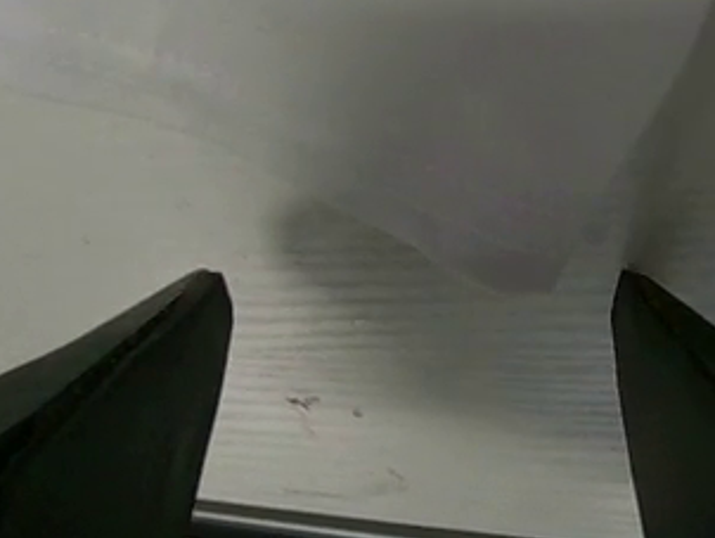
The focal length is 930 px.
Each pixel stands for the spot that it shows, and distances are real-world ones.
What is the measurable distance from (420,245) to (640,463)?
49mm

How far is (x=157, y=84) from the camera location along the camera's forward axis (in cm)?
14.7

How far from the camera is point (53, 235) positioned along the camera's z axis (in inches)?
7.30

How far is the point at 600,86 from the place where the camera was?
120 mm

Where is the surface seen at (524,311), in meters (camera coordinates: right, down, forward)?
(0.028, 0.007, 0.156)

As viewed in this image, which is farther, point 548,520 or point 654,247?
point 548,520

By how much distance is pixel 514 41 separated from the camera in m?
0.12

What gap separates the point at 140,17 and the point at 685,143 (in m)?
0.08

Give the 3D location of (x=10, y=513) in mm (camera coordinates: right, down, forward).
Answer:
(-29, 20, 83)

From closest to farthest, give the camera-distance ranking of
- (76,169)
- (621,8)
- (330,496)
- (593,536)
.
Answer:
(621,8) → (76,169) → (593,536) → (330,496)

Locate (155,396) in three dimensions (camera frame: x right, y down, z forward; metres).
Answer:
(-0.024, 0.015, 0.118)

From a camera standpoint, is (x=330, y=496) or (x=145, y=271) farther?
(x=330, y=496)

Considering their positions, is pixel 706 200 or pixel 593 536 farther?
pixel 593 536

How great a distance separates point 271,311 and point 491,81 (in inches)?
2.85

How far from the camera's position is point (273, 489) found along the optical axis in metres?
0.23

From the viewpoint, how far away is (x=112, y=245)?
0.18 metres

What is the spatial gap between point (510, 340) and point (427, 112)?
1.91 inches

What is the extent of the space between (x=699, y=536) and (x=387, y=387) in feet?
0.30

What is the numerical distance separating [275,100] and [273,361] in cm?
6.6

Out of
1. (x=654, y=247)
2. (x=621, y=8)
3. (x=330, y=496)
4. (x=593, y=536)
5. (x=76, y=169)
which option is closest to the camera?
(x=621, y=8)

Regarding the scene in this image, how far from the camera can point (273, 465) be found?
22.1cm

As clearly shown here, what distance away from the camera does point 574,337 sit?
15.7 centimetres

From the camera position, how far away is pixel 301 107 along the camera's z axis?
0.14 metres
